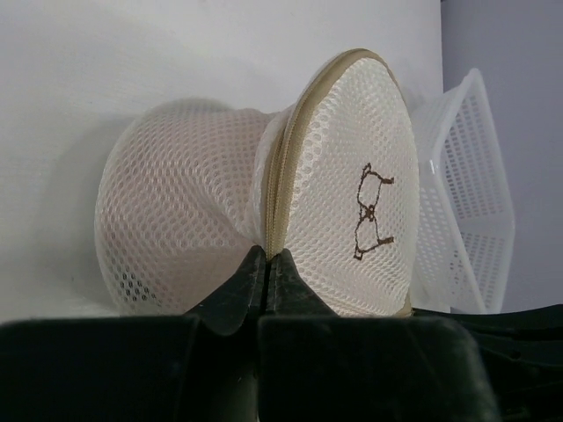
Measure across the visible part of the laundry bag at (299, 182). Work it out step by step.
Actual span ≈ 19.7 cm
Edge pixels: (101, 182), (418, 182)
Span in pixels = 418 - 101 = 317 px
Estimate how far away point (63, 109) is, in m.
0.215
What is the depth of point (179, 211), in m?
0.171
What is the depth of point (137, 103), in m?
0.249
